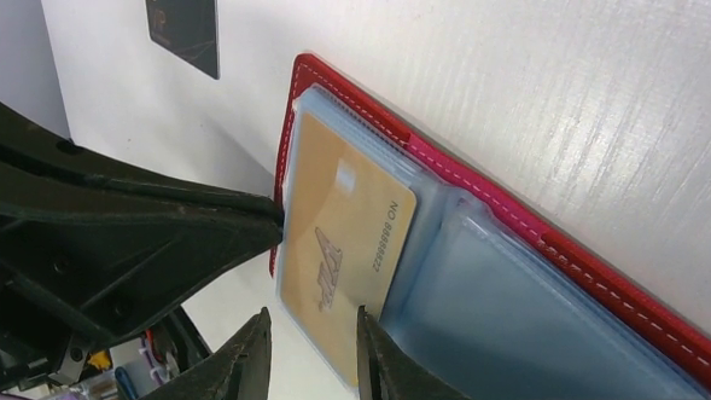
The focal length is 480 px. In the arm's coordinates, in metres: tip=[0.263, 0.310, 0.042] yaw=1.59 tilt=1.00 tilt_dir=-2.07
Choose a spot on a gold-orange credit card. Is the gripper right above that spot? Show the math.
Gold-orange credit card: at (349, 210)
Spot straight below the gripper: (353, 308)
Gap right in the picture ≈ -0.002 m
Gap up in the picture ≈ 0.034 m
Picture right, in the arm's axes = (cos(yaw), sin(yaw)) = (cos(1.59), sin(1.59)) = (-0.019, 1.000)
Picture up, in the arm's axes = (-sin(yaw), cos(yaw)) = (-1.000, -0.019)
Move = gap right × picture right + gap up × picture up = -0.002 × (-0.019, 1.000) + 0.034 × (-1.000, -0.019) = (-0.034, -0.003) m
Goal = tip + move = (0.263, 0.310) + (-0.034, -0.003) = (0.229, 0.307) m
Distance to move = √((-0.034)² + (-0.003)²) = 0.034 m
Lined up (within 0.02 m)? 0.034 ≥ 0.02, so no
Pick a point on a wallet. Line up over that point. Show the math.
Wallet: at (500, 303)
Spot straight below the gripper: (353, 308)
Gap right in the picture ≈ 0.053 m
Gap up in the picture ≈ 0.026 m
Picture right, in the arm's axes = (cos(yaw), sin(yaw)) = (cos(1.59), sin(1.59)) = (-0.019, 1.000)
Picture up, in the arm's axes = (-sin(yaw), cos(yaw)) = (-1.000, -0.019)
Move = gap right × picture right + gap up × picture up = 0.053 × (-0.019, 1.000) + 0.026 × (-1.000, -0.019) = (-0.027, 0.053) m
Goal = tip + move = (0.263, 0.310) + (-0.027, 0.053) = (0.236, 0.363) m
Distance to move = √((-0.027)² + 0.053²) = 0.059 m
Lined up already (within 0.02 m)? 0.059 ≥ 0.02, so no
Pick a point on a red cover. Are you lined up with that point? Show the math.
Red cover: at (663, 330)
Spot straight below the gripper: (353, 308)
Gap right in the picture ≈ 0.083 m
Gap up in the picture ≈ 0.031 m, after correcting for the viewing angle (in raw pixels, the point is below the landing spot)
Picture right, in the arm's axes = (cos(yaw), sin(yaw)) = (cos(1.59), sin(1.59)) = (-0.019, 1.000)
Picture up, in the arm's axes = (-sin(yaw), cos(yaw)) = (-1.000, -0.019)
Move = gap right × picture right + gap up × picture up = 0.083 × (-0.019, 1.000) + 0.031 × (-1.000, -0.019) = (-0.033, 0.082) m
Goal = tip + move = (0.263, 0.310) + (-0.033, 0.082) = (0.230, 0.392) m
Distance to move = √((-0.033)² + 0.082²) = 0.088 m
Lined up (within 0.02 m)? 0.088 ≥ 0.02, so no
